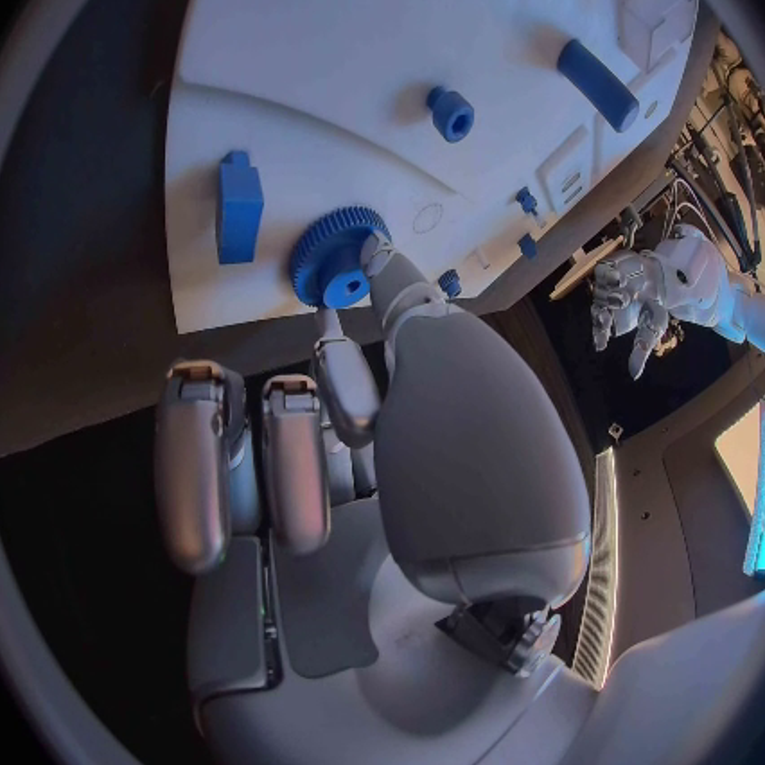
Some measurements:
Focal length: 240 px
how long the blue block is (cm)? -> 3.1 cm.
